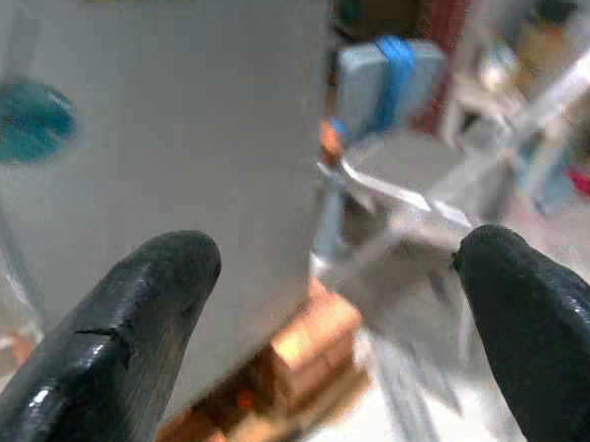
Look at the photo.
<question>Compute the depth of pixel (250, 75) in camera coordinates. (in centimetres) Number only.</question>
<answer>47</answer>
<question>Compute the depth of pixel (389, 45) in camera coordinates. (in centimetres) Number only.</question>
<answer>99</answer>
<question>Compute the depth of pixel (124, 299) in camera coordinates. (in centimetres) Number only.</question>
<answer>7</answer>
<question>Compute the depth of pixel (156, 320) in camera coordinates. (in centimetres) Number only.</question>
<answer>7</answer>
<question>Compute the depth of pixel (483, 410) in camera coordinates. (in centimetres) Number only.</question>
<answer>89</answer>
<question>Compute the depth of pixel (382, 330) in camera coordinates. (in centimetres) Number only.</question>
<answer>105</answer>
